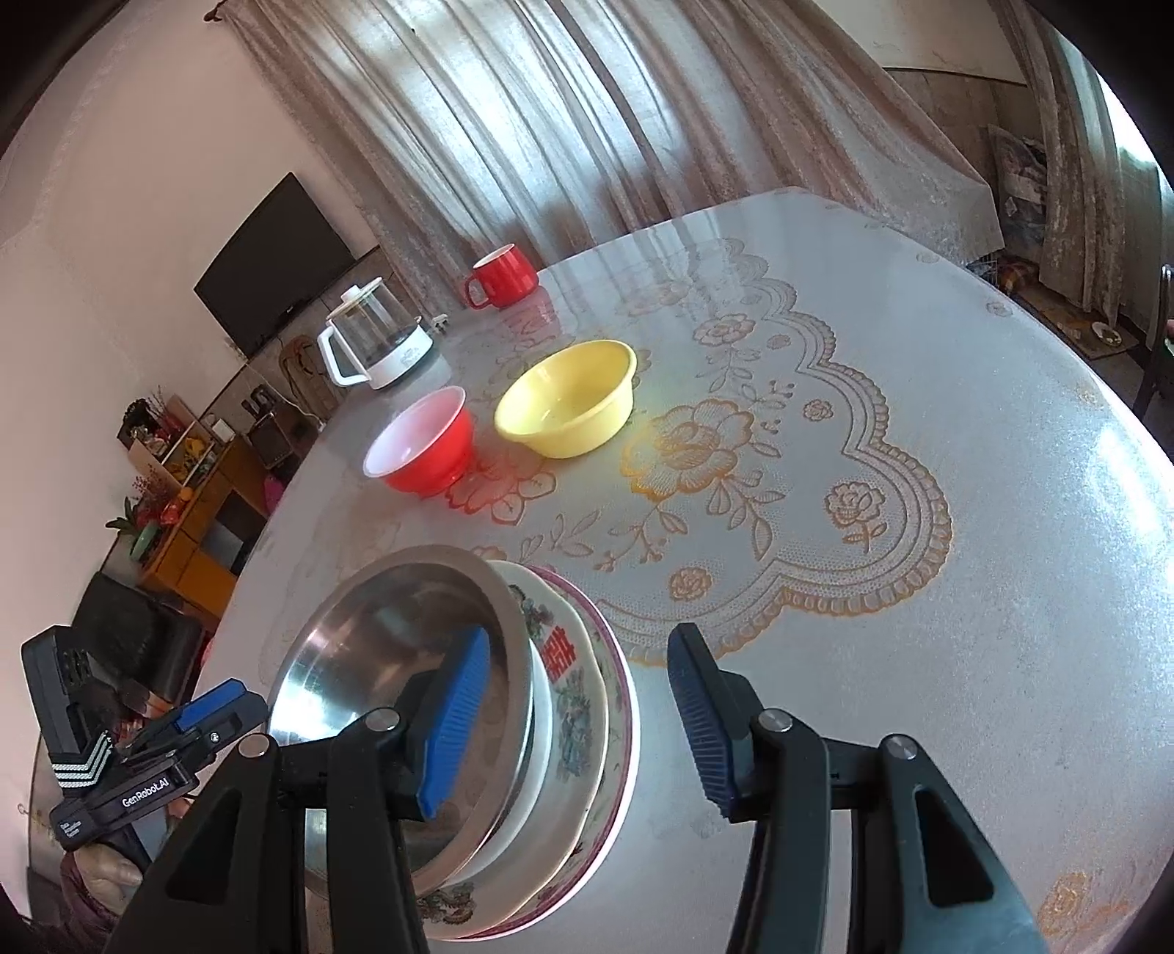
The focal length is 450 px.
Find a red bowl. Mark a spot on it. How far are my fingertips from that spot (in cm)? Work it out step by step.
Where the fingertips would meet: pixel (580, 636), depth ≈ 12.9 cm
Red bowl: pixel (422, 452), depth ≈ 34.1 cm
Forward = object depth - fingertip depth = 34.1 - 12.9 = 21.2 cm
Right of the fingertips ≈ -12.3 cm
Down from the fingertips ≈ -8.4 cm
Straight-line distance = √(forward² + right² + down²) = √(21.2² + (-12.3)² + (-8.4)²) = 25.9 cm
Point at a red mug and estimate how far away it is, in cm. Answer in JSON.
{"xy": [507, 276], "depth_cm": 64.3}
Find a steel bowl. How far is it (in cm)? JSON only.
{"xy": [389, 624], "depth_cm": 22.9}
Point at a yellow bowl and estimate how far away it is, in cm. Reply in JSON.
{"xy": [548, 409], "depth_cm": 37.1}
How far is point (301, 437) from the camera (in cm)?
231.4
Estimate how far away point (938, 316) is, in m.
0.245
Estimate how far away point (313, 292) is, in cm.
176.7
